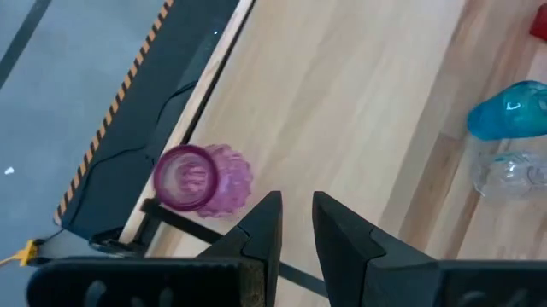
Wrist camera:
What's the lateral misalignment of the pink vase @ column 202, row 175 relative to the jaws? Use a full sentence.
Taken left-right from the claw, the pink vase @ column 202, row 175 is located 51 mm left.
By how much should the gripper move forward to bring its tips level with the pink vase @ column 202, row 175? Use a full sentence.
The fingertips would draw even with the pink vase @ column 202, row 175 after a forward move of 44 mm.
